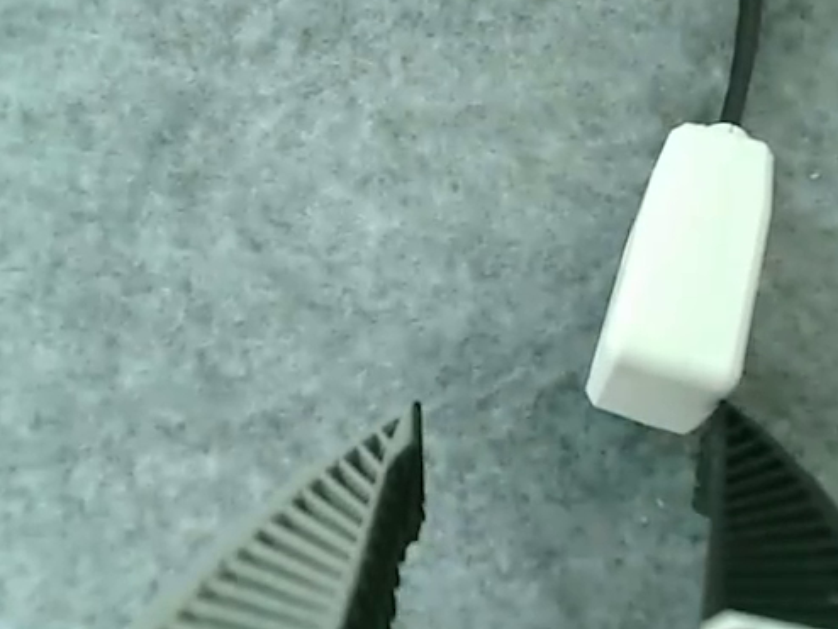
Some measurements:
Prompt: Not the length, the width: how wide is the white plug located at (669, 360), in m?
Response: About 0.023 m, judging by the image.

